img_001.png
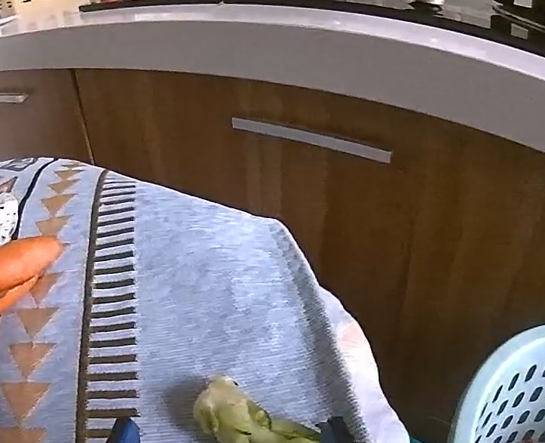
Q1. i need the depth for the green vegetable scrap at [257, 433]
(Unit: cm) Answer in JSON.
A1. {"value_cm": 17}

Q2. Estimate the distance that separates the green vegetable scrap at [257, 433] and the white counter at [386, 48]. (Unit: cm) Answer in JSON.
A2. {"value_cm": 26}

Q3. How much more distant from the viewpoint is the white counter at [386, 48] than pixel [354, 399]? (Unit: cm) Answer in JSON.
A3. {"value_cm": 11}

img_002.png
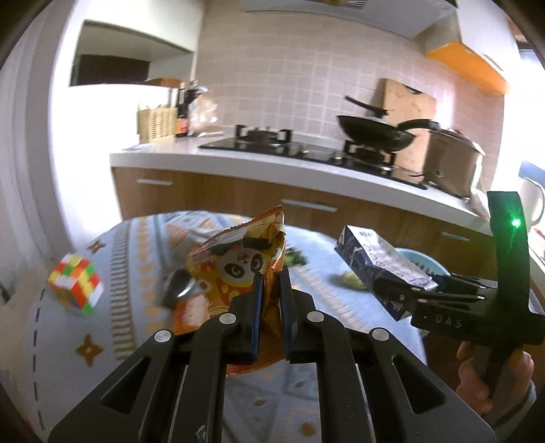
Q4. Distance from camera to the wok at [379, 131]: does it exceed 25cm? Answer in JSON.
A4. {"value": true}

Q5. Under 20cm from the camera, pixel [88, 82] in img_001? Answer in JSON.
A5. {"value": false}

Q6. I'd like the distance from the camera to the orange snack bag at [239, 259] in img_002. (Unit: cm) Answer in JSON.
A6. {"value_cm": 13}

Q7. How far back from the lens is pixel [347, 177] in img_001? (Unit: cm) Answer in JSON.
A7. {"value_cm": 39}

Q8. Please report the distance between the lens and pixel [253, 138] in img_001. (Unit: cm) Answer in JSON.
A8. {"value_cm": 42}

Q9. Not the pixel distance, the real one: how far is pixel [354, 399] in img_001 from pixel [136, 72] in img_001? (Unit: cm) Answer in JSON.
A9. {"value_cm": 38}

